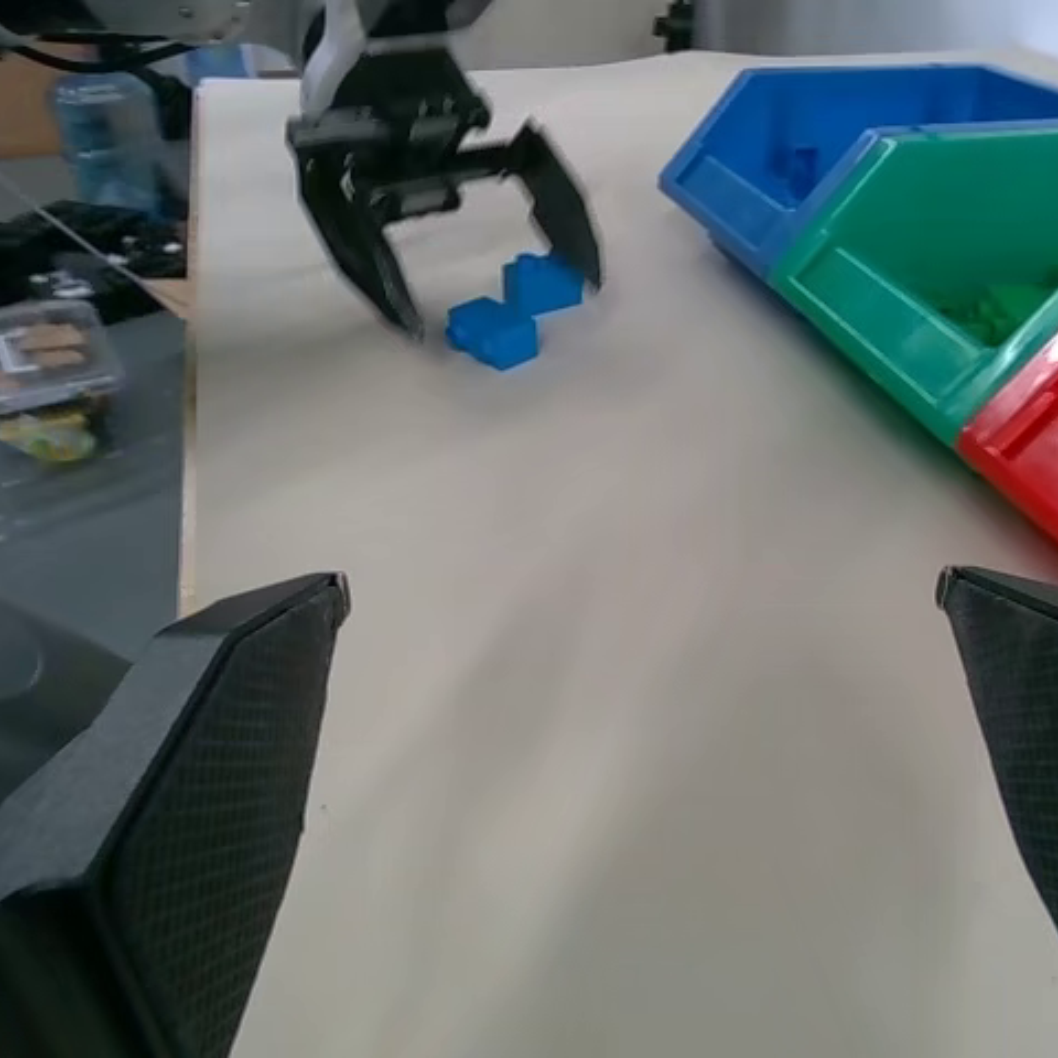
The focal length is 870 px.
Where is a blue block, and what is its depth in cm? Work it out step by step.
Position in the image: (499, 336)
Edge pixels: (450, 311), (537, 354)
Span in pixels = √((537 − 450)² + (354 − 311)²) = 97 px
Actual span ≈ 3.6 cm
Depth = focal length × actual span / span in pixels = 870 × 3.6 / 97 = 32.3 cm
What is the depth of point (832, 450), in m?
0.288
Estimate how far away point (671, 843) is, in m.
0.177
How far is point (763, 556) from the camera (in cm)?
24.7
